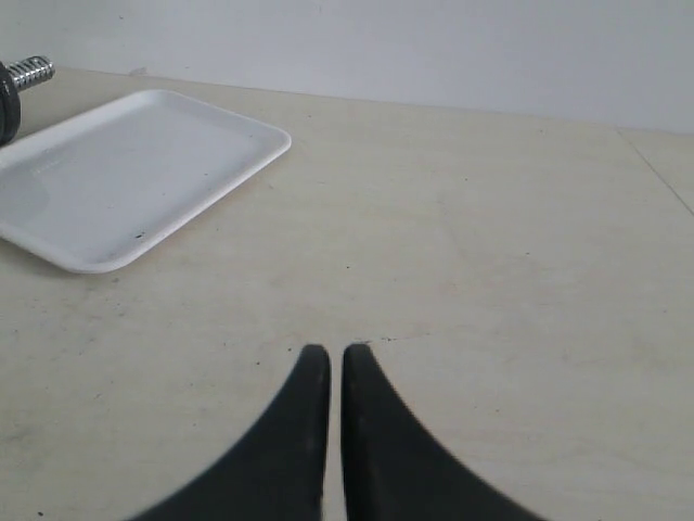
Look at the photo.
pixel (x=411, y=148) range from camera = 0.58 m
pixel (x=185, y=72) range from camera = 0.66 m
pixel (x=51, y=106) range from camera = 0.59 m
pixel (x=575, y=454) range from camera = 0.30 m
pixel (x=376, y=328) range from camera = 0.36 m
